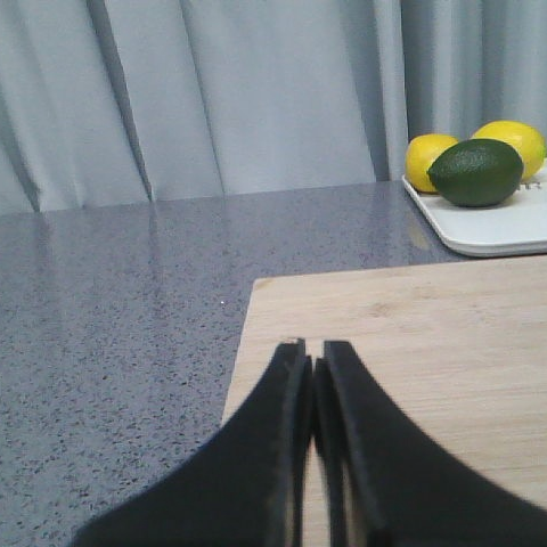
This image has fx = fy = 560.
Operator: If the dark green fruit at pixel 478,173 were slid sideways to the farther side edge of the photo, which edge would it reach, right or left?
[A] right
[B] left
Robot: B
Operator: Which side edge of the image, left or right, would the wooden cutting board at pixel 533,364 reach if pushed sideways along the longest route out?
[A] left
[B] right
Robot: A
